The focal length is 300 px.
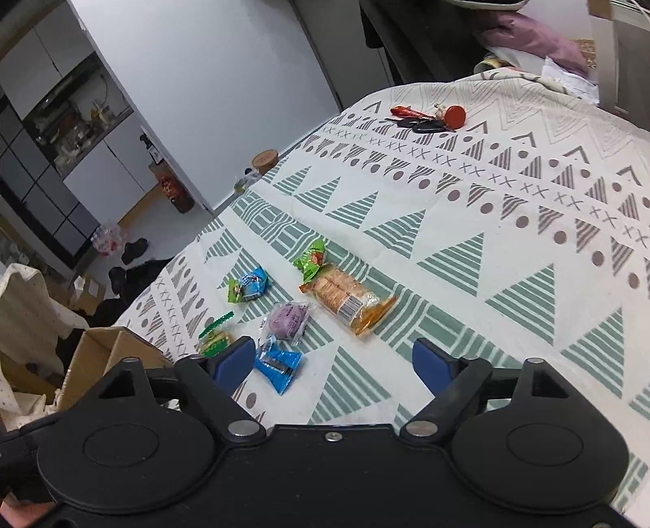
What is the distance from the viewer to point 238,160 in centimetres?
140.2

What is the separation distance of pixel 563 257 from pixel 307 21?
160.3cm

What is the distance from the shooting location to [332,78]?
1.431m

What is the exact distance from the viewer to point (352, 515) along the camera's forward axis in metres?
0.035

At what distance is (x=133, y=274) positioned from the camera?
101.1cm

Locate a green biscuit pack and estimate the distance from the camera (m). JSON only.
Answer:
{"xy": [214, 338], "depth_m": 0.324}

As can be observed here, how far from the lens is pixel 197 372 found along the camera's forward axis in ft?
0.260

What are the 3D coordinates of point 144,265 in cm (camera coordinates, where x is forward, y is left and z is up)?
(105.6, 76.6, 0.7)

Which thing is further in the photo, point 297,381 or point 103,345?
point 103,345

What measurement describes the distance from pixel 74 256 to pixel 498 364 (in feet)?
11.395

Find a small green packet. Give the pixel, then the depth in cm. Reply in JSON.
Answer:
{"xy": [313, 260], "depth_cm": 33.6}

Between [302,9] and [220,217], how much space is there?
1.334 meters

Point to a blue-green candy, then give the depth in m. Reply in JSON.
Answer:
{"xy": [249, 285], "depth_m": 0.363}

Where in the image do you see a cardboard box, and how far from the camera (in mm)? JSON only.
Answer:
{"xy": [98, 357], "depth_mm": 352}

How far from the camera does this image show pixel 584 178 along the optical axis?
0.851 ft

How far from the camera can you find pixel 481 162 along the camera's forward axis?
35.5 cm

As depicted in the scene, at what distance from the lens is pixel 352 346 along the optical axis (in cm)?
27.3

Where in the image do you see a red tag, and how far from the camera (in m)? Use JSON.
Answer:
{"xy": [456, 117], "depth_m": 0.417}

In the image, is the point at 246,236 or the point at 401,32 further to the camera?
the point at 401,32

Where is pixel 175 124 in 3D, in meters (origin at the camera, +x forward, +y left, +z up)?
(1.121, 0.711, 0.643)

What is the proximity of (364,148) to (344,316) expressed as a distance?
1.048 feet

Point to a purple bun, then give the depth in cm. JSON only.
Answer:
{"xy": [287, 320], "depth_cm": 29.8}

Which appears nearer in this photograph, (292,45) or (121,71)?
(121,71)
